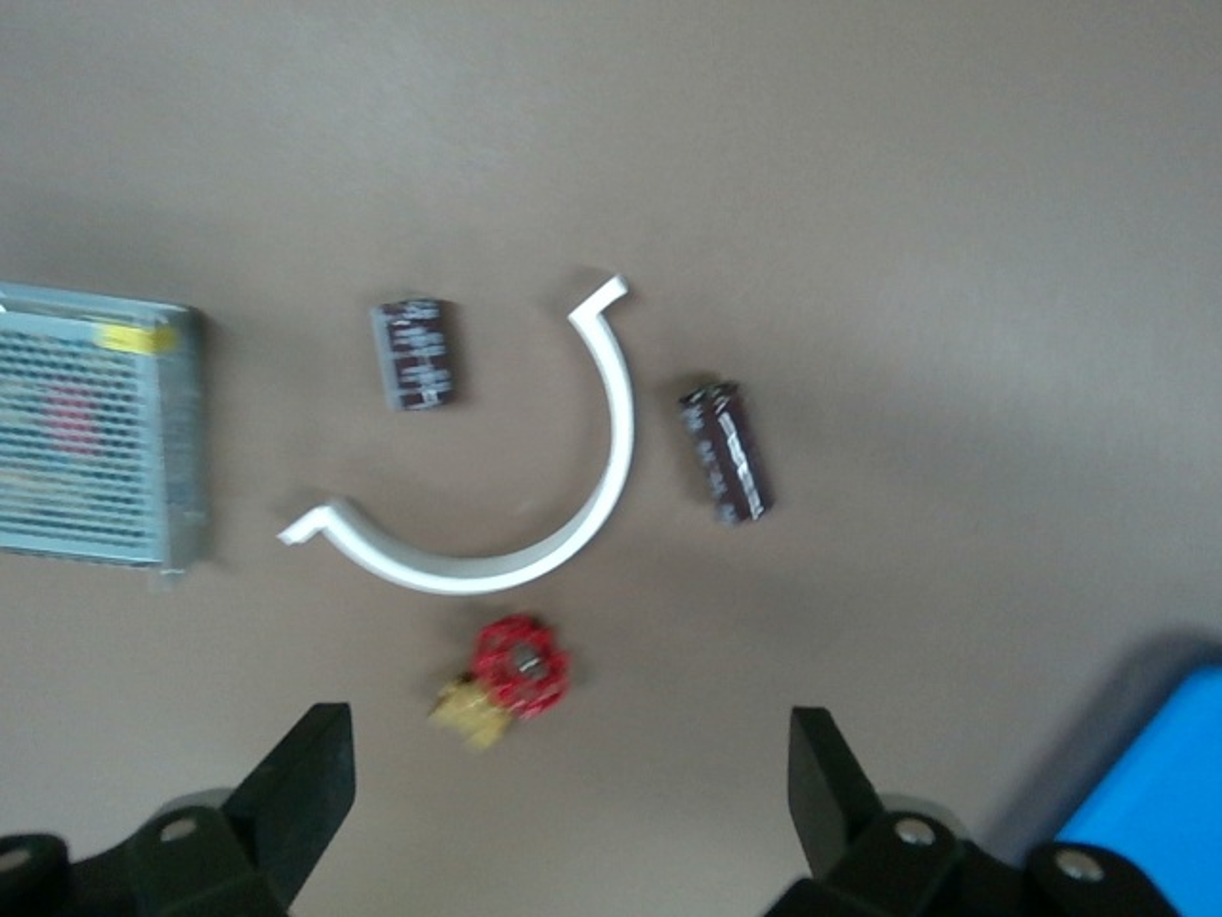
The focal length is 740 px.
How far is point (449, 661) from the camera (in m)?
0.396
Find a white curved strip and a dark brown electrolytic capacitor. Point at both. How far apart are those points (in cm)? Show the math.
White curved strip: pixel (384, 554), depth ≈ 35.8 cm
Dark brown electrolytic capacitor: pixel (715, 411), depth ≈ 33.3 cm
Gap across the image ≈ 17.0 cm
Depth gap = 35.8 − 33.3 = 2.5 cm
Total distance = √(gap across the image² + depth gap²) = √(17.0² + 2.5²) = 17.2 cm
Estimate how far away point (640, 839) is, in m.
0.432
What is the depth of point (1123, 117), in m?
0.317
